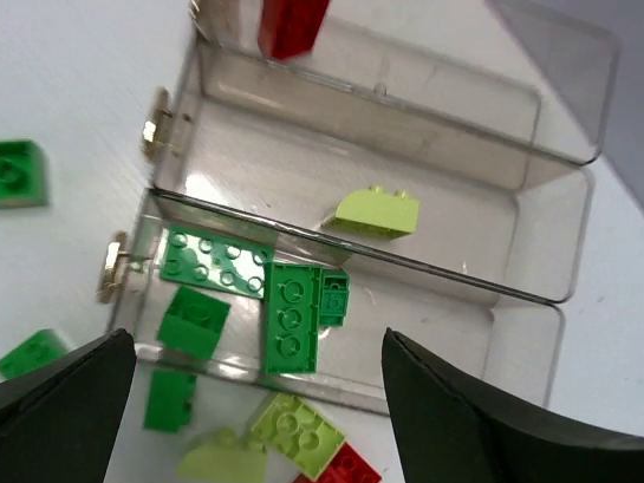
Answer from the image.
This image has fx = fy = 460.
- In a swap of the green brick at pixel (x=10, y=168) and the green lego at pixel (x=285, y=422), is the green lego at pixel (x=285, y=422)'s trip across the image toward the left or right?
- left
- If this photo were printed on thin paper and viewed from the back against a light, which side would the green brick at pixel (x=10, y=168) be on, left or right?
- right
